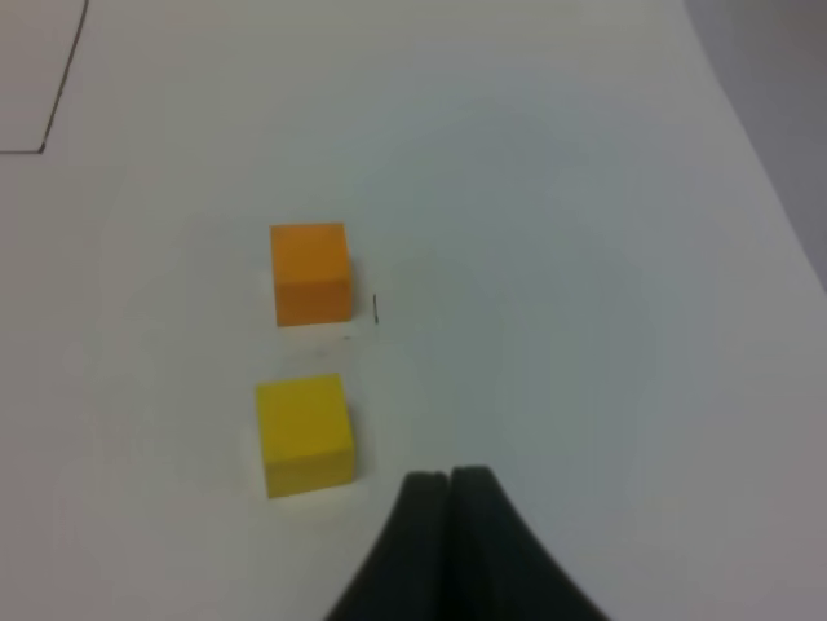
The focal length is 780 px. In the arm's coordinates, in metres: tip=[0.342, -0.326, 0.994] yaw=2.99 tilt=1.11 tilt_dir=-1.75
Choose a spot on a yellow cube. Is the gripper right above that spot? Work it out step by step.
Yellow cube: pixel (303, 413)
Spot straight below the gripper: below the image
Offset right in the image ≈ -0.036 m
Offset up in the image ≈ 0.149 m
Image right, in the arm's axes = (cos(yaw), sin(yaw)) = (cos(2.99), sin(2.99)) = (-0.989, 0.151)
Image up, in the arm's axes = (-sin(yaw), cos(yaw)) = (-0.151, -0.989)
Move = offset right × image right + offset up × image up = -0.036 × (-0.989, 0.151) + 0.149 × (-0.151, -0.989) = (0.013, -0.153) m
Target = tip + move = (0.342, -0.326) + (0.013, -0.153) = (0.355, -0.479) m
Length of the move = √(0.013² + (-0.153)²) = 0.154 m
Lined up (within 0.02 m)? 0.154 ≥ 0.02, so no
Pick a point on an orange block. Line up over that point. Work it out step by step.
Orange block: pixel (312, 261)
Spot straight below the gripper: below the image
Offset right in the image ≈ -0.038 m
Offset up in the image ≈ 0.240 m
Image right, in the arm's axes = (cos(yaw), sin(yaw)) = (cos(2.99), sin(2.99)) = (-0.989, 0.151)
Image up, in the arm's axes = (-sin(yaw), cos(yaw)) = (-0.151, -0.989)
Move = offset right × image right + offset up × image up = -0.038 × (-0.989, 0.151) + 0.240 × (-0.151, -0.989) = (0.001, -0.243) m
Target = tip + move = (0.342, -0.326) + (0.001, -0.243) = (0.343, -0.569) m
Length of the move = √(0.001² + (-0.243)²) = 0.243 m
Lined up before the move (within 0.02 m)? 0.243 ≥ 0.02, so no
